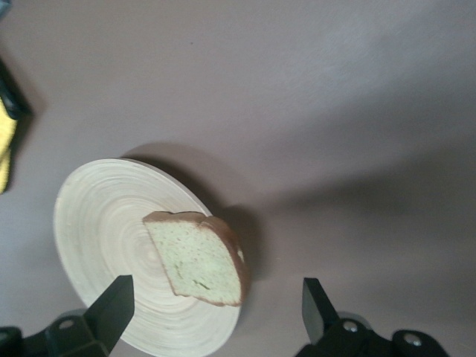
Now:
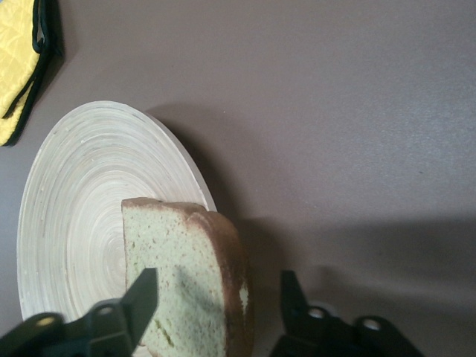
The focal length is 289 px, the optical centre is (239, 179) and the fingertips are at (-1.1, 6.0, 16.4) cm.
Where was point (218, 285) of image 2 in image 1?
[227, 253]
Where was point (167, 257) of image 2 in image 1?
[191, 246]
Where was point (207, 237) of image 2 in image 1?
[213, 232]
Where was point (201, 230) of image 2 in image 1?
[209, 230]
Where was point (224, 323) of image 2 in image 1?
[235, 270]
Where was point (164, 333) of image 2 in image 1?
[201, 284]
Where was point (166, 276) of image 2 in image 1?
[193, 256]
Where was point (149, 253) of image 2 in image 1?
[176, 246]
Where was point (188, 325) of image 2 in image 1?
[216, 276]
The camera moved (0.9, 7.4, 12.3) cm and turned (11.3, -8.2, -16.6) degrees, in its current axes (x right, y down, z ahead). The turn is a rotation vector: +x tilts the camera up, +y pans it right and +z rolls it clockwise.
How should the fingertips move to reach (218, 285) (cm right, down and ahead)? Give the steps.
Same point in image 1: (227, 253)
Lens distortion: small
With the camera's turn undone = (227, 253) rotated by (-11.3, 8.2, 16.6) degrees = (238, 316)
Parallax in y = 316 - 285 = 31 px
Pixels from centre = 316 - 179 = 137 px
Depth = (focal length × move down - pixels from centre × move ahead) / parallax = (289 × 7.4 - 137 × 12.3) / 31 = (2138.6 - 1685.1) / 31 = 453.5 / 31 = 14.6 cm
Right of the camera = (x - centre x) × depth / focal length = (218 - 239) × 14.6 / 289 = -1.1 cm
Down from the camera = (y - centre y) × depth / focal length = (285 - 179) × 14.6 / 289 = 5.4 cm
From the fingertips = (right, down, depth) - fingertips = (-1.1, 5.4, 14.6) - (-1.1, 6.0, 16.4) = (0.0, -0.6, -1.8) cm
If I closed now, would that point be between the fingertips? yes
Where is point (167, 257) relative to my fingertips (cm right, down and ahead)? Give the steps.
Same point in image 1: (191, 246)
Lens distortion: small
With the camera's turn undone = (191, 246) rotated by (-11.3, 8.2, 16.6) degrees = (204, 295)
Parallax in y = 295 - 257 = 38 px
Pixels from centre = 295 - 179 = 116 px
Depth = (focal length × move down - pixels from centre × move ahead) / parallax = (289 × 7.4 - 116 × 12.3) / 38 = (2138.6 - 1426.8) / 38 = 711.8 / 38 = 18.7 cm
Right of the camera = (x - centre x) × depth / focal length = (167 - 239) × 18.7 / 289 = -4.7 cm
Down from the camera = (y - centre y) × depth / focal length = (257 - 179) × 18.7 / 289 = 5.0 cm
From the fingertips = (right, down, depth) - fingertips = (-4.7, 5.0, 18.7) - (-1.1, 6.0, 16.4) = (-3.6, -1.0, 2.3) cm
If I closed now, would that point be between the fingertips? no
